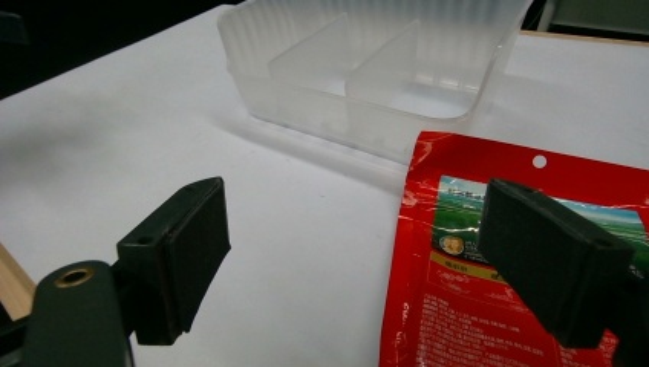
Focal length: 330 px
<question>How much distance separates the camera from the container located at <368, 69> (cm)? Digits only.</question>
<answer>26.1</answer>
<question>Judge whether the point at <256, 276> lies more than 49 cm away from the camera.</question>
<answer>No</answer>
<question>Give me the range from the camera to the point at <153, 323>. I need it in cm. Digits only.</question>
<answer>6.6</answer>
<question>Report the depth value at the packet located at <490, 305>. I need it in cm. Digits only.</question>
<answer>16.3</answer>
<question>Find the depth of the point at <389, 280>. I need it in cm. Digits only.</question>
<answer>17.8</answer>
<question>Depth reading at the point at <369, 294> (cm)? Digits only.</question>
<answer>18.8</answer>
